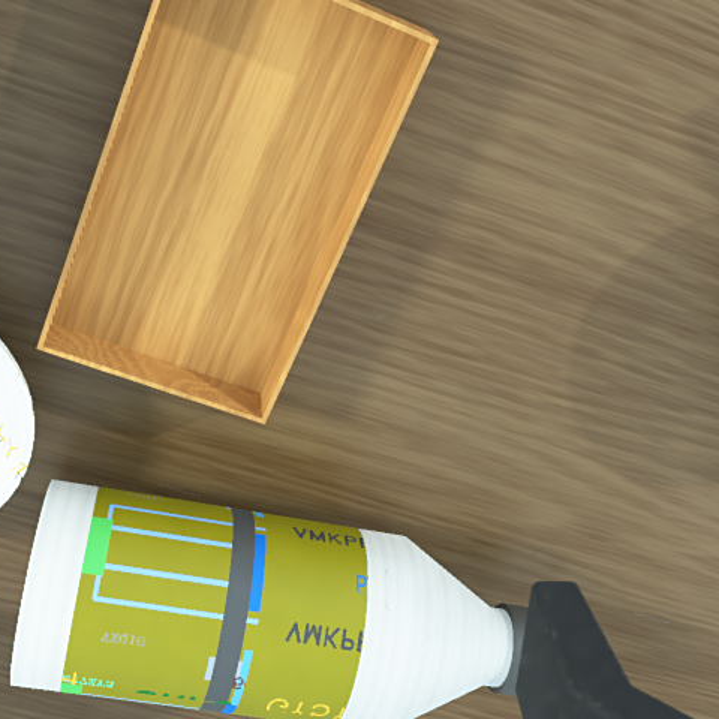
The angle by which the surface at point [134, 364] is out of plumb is 0 deg.
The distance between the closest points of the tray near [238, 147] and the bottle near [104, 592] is 3.2 cm.
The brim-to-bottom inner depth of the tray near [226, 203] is 1.7 cm.
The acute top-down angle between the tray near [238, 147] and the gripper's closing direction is 69 deg.
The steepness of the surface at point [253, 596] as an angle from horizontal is 46 deg.
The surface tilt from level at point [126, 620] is 24 deg.
